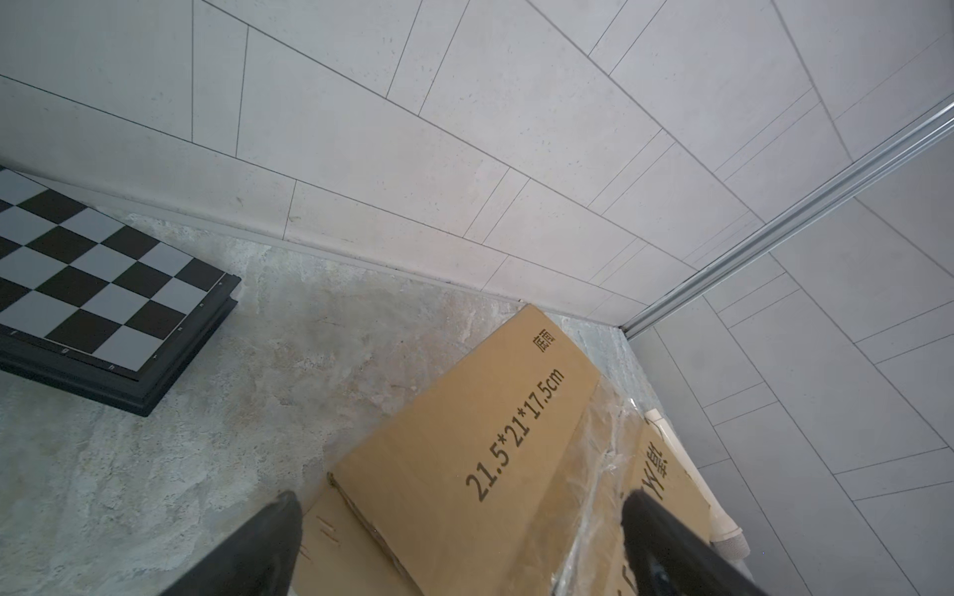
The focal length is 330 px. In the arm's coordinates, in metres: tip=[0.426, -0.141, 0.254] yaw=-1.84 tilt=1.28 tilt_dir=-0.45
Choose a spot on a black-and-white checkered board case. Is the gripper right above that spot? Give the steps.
Black-and-white checkered board case: pixel (93, 288)
Spot straight below the gripper: (381, 552)
Error right in the image ≈ -0.208 m
Error up in the image ≈ 0.167 m
Image right, in the arm's axes = (cos(yaw), sin(yaw)) = (cos(-1.84), sin(-1.84)) = (-0.266, -0.964)
Image up, in the arm's axes = (-sin(yaw), cos(yaw)) = (0.964, -0.266)
Move = error right · image right + error up · image up = -0.208 · (-0.266, -0.964) + 0.167 · (0.964, -0.266) = (0.216, 0.156) m
New position = tip + move = (0.426, -0.141) + (0.216, 0.156) = (0.642, 0.015) m
Distance to move = √(0.216² + 0.156²) = 0.266 m
Lined up (within 0.02 m)? 0.266 ≥ 0.02, so no
